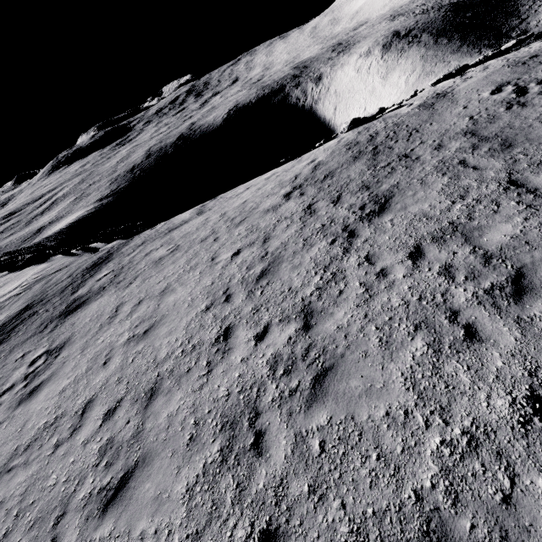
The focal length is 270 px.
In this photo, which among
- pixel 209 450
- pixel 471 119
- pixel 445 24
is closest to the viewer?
pixel 209 450

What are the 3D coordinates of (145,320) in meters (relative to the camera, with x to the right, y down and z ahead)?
(-4.15, 1.64, 8.95)

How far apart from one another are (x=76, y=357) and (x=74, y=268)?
375 inches

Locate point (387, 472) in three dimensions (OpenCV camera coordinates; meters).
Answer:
(1.60, 2.78, 3.73)

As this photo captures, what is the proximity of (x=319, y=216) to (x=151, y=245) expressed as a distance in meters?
9.21

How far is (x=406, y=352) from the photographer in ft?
15.8

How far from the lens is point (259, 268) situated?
28.1 feet

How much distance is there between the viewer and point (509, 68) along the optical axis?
41.3ft

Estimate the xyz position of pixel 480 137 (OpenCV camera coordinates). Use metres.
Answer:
(7.03, -4.48, 9.09)

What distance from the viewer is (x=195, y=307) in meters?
8.35

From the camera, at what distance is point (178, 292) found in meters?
9.43

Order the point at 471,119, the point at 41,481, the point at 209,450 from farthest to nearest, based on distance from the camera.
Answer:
the point at 471,119
the point at 41,481
the point at 209,450

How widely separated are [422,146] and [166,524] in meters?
12.9

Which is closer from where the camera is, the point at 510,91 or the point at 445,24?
the point at 510,91

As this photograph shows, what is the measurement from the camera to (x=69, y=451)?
616cm

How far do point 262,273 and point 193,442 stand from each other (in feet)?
15.1

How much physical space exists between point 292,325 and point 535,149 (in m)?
8.35

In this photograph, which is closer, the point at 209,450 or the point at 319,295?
the point at 209,450

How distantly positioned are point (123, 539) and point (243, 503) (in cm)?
218

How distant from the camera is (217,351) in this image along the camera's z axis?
21.8 ft

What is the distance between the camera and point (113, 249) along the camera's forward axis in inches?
637

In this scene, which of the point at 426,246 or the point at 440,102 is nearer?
the point at 426,246

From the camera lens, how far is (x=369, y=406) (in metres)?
4.43
